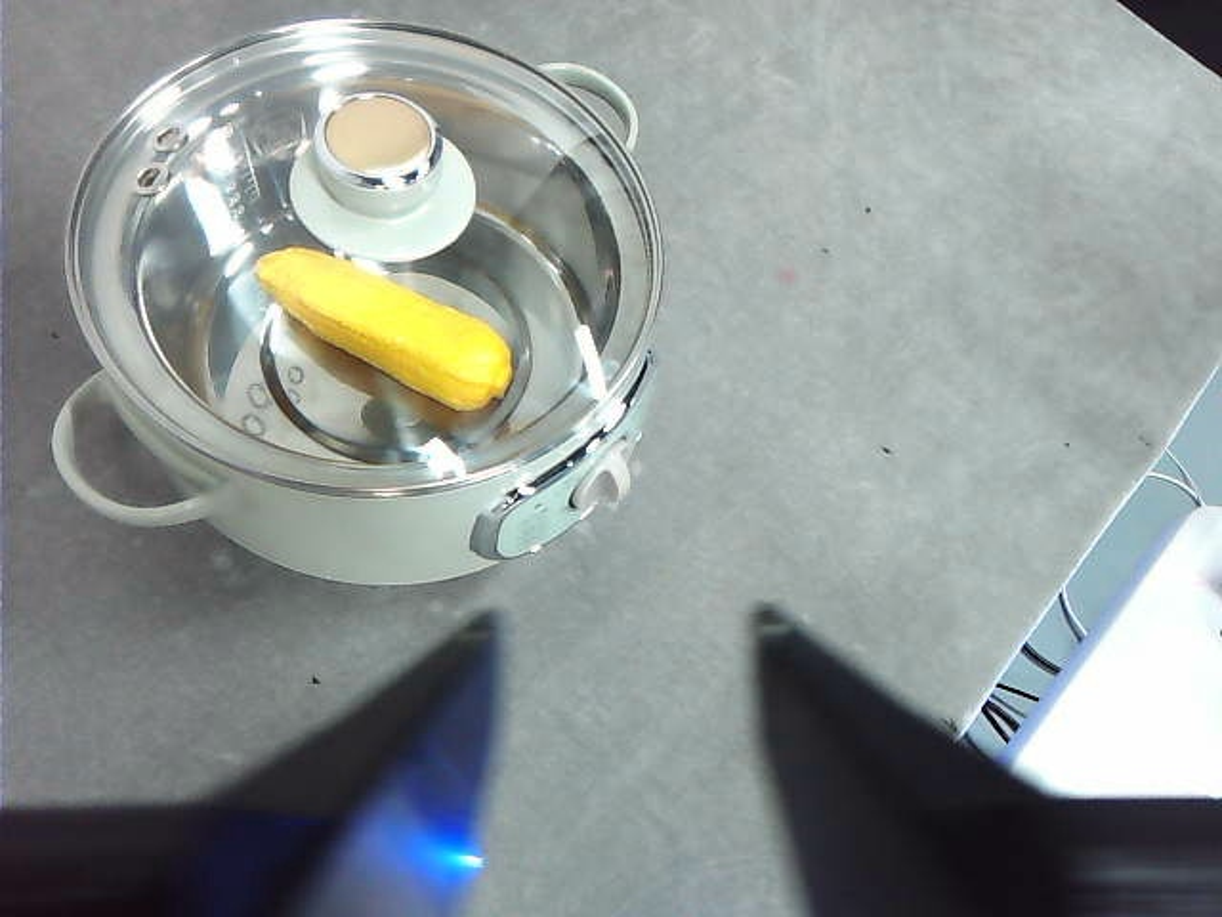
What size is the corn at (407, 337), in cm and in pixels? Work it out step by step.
True span ≈ 13.7 cm
Endpoints: (255, 270), (510, 383)
Span in the image = √((510 − 255)² + (383 − 270)²) = 279 px
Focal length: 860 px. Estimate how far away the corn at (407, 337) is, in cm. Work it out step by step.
Depth = focal length × true span ÷ span in the image = 860 × 13.7 ÷ 279 = 42.2 cm
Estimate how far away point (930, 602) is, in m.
0.495
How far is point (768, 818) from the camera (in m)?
0.433
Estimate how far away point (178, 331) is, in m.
0.376
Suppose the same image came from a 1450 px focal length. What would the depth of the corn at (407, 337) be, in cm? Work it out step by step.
Depth = focal length × true span ÷ span in the image = 1450 × 13.7 ÷ 279 = 71.2 cm
